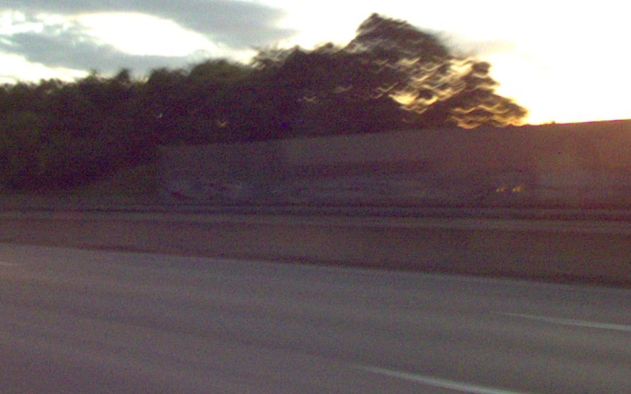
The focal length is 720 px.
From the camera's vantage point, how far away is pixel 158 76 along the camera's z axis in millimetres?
65206

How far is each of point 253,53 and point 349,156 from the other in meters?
20.0

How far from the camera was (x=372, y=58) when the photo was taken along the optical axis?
5282cm

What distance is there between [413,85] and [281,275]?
124 feet

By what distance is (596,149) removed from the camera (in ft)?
113

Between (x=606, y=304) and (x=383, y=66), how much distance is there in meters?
44.2

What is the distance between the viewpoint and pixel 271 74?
59236 millimetres

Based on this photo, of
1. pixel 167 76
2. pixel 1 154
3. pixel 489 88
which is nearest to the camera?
pixel 489 88

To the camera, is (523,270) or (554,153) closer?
(523,270)

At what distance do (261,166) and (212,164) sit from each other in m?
4.28

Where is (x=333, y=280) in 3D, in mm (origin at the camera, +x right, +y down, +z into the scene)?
(293, 1505, 13588)

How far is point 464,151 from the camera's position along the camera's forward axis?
124 feet

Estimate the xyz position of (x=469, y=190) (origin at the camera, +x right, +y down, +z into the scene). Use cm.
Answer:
(767, -32, 3775)

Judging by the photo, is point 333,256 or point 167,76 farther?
point 167,76

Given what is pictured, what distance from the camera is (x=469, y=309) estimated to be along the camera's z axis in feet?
32.7

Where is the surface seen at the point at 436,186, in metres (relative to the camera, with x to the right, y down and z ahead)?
(6.21, -0.56, 38.79)

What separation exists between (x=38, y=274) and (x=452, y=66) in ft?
139

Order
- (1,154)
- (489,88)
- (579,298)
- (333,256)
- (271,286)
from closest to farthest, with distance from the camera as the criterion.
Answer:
(579,298), (271,286), (333,256), (489,88), (1,154)

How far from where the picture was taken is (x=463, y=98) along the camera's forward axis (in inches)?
1892

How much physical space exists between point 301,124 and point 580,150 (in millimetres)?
21124

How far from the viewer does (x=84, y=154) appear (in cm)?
6248

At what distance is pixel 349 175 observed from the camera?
41.7 metres

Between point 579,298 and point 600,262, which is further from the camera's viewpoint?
point 600,262
